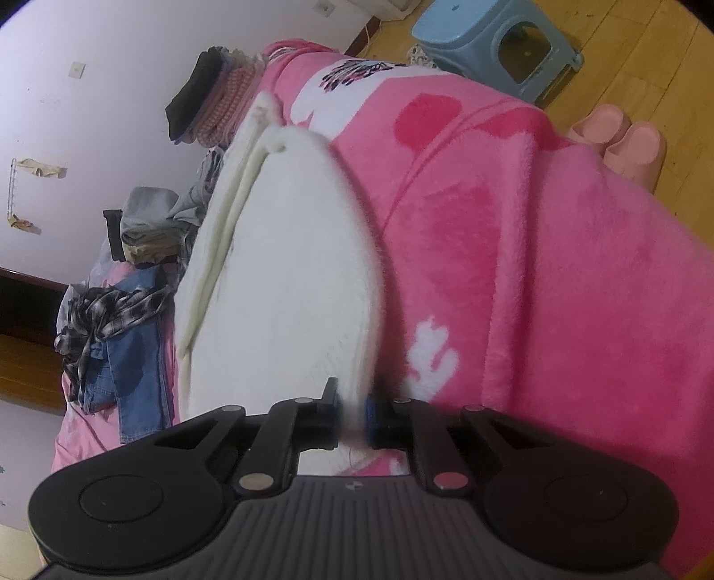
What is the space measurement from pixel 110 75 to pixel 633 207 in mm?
1997

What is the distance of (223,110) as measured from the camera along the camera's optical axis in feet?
2.154

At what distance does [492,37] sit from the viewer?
46.7 centimetres

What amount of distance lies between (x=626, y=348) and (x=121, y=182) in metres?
2.129

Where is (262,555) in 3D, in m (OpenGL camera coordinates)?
(-0.014, -0.037, -0.039)

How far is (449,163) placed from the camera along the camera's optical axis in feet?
0.476

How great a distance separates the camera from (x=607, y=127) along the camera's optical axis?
1.427 ft

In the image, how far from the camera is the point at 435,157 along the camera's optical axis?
0.152 metres

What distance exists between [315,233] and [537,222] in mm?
132

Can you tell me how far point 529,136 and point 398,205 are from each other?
0.244ft

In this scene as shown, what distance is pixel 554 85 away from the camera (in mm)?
545

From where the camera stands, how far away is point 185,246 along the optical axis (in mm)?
676

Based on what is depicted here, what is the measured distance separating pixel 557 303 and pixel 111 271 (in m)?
1.072

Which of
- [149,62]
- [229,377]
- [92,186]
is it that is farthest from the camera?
[92,186]

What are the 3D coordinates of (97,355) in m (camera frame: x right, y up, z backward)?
(-0.616, -0.116, -0.629)

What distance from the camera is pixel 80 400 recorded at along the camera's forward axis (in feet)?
2.068

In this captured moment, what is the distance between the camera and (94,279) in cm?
88.3

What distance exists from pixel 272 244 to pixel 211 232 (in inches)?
7.46

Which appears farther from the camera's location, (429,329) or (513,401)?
(429,329)

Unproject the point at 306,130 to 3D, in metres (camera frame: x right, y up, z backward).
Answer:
(-0.039, 0.144, -0.247)

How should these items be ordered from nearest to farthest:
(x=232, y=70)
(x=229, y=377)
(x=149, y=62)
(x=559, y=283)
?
1. (x=559, y=283)
2. (x=229, y=377)
3. (x=232, y=70)
4. (x=149, y=62)

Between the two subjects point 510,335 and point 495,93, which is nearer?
point 510,335

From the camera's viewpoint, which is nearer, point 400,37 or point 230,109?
point 230,109
